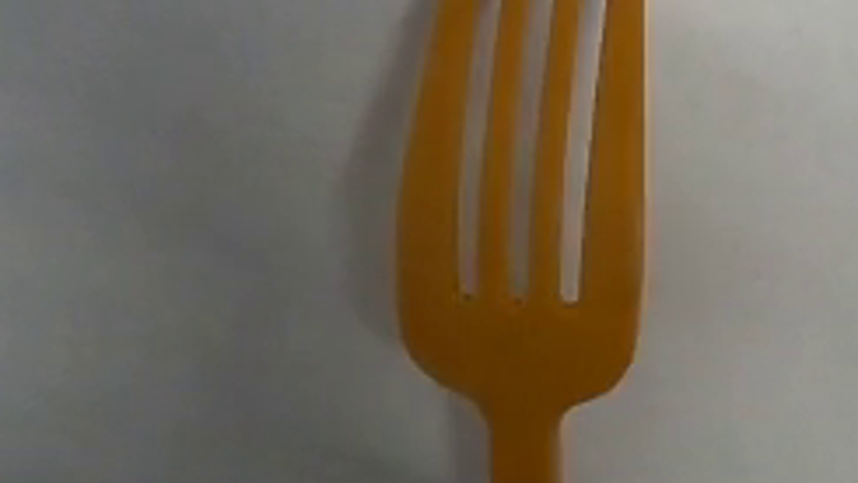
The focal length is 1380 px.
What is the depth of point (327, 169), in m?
0.137
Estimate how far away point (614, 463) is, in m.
0.155
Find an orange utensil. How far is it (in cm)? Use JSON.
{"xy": [516, 348], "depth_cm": 13.6}
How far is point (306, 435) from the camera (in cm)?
14.7
